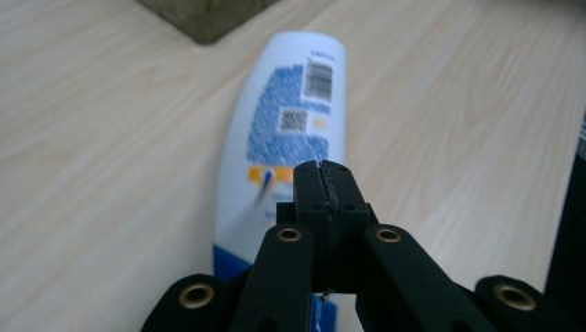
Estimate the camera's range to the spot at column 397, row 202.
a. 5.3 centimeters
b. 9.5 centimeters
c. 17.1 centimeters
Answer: c
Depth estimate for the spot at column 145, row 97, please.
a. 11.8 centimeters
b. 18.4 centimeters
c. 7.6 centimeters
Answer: b
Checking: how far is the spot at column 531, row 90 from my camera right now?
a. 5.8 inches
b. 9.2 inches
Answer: b
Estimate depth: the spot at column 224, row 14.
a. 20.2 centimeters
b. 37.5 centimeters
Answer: a
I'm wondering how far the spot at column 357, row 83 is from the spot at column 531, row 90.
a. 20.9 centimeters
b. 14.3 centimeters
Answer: b
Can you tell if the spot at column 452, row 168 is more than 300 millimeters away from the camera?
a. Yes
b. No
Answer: b
